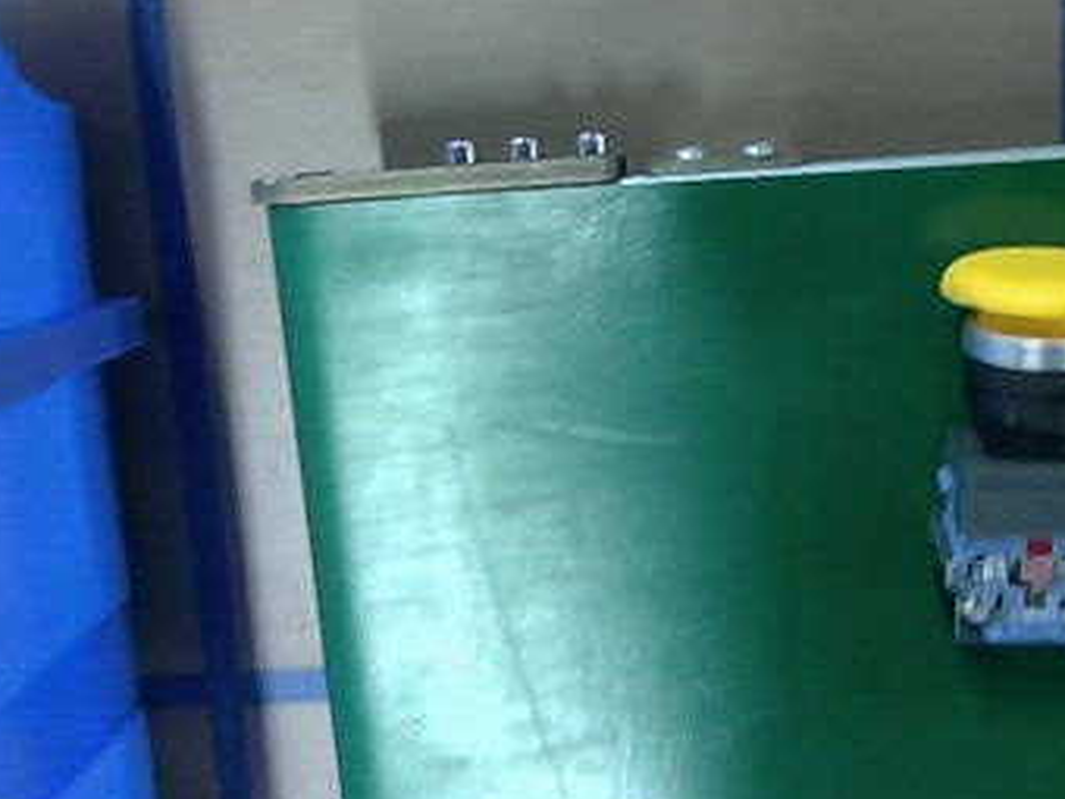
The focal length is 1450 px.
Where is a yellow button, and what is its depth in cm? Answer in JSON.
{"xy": [1022, 289], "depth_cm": 29.7}
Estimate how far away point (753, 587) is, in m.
0.326
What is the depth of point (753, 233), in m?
0.311
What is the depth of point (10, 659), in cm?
33.6
